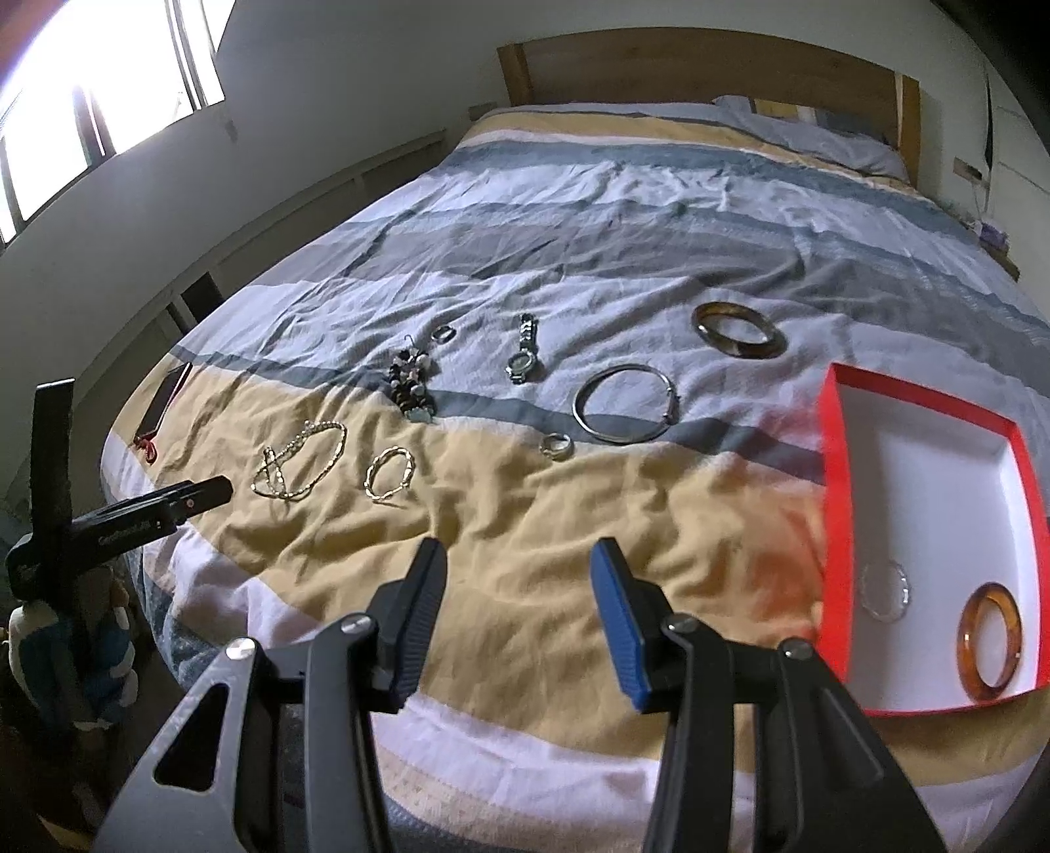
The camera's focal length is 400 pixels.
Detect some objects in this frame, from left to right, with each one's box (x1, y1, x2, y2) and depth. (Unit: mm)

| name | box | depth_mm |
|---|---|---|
| silver twisted bracelet | [251, 421, 347, 501] | 284 |
| silver wristwatch | [506, 313, 538, 385] | 310 |
| silver ring | [539, 432, 574, 461] | 251 |
| silver ring | [692, 301, 788, 359] | 269 |

